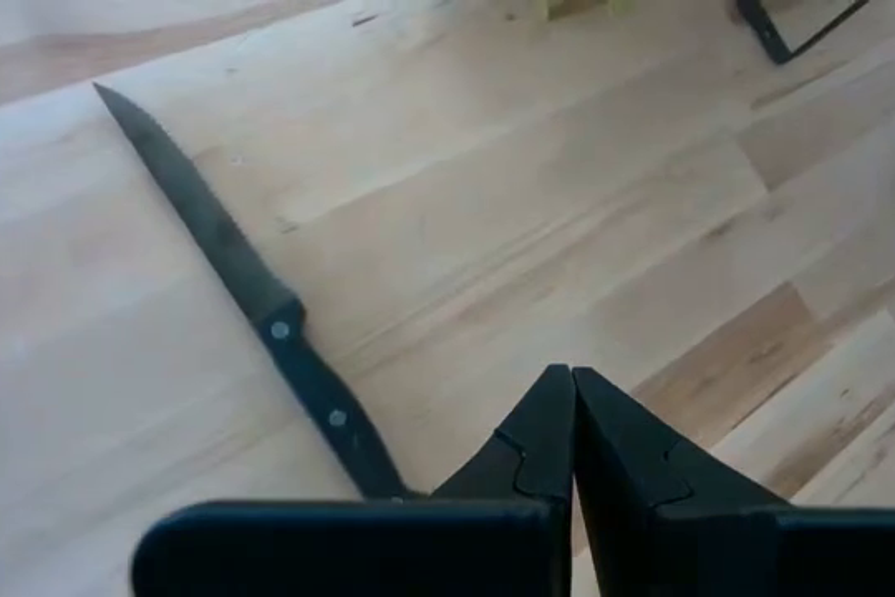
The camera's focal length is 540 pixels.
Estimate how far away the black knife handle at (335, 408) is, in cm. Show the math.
True size ≈ 1.8 cm
Edges: (313, 422), (355, 396)
Size in the image = √((355 − 313)² + (422 − 396)²) = 49 px
Distance = focal length × true size / size in the image = 540 × 1.8 / 49 = 19.8 cm
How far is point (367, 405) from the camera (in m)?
0.21
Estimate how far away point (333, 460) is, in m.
0.20
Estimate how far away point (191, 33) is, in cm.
22.0
